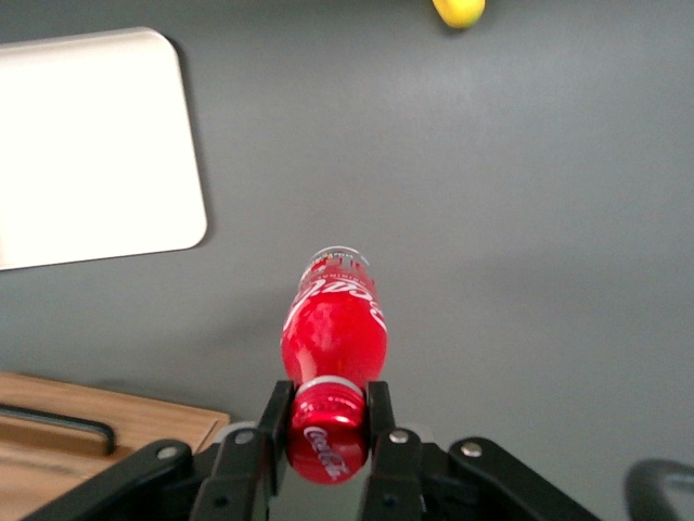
The span of the red bottle from edge to edge is 4.0 centimeters.
Along the camera's viewing axis, the red bottle is 16.6 centimeters out.
